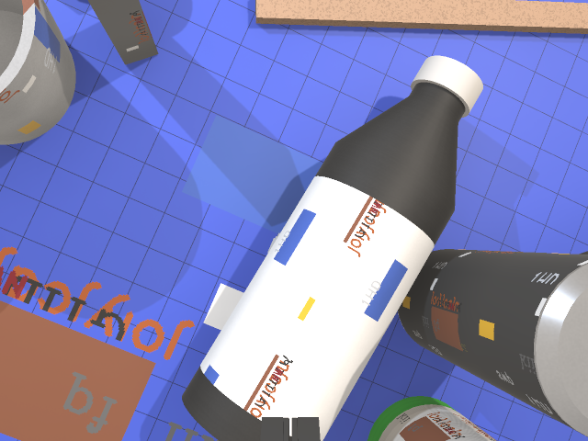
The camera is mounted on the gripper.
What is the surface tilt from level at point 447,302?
90°
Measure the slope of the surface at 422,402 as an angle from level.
89°
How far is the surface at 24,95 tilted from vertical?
3°
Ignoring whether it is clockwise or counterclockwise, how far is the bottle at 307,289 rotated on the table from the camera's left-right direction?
59°
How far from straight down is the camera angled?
7°
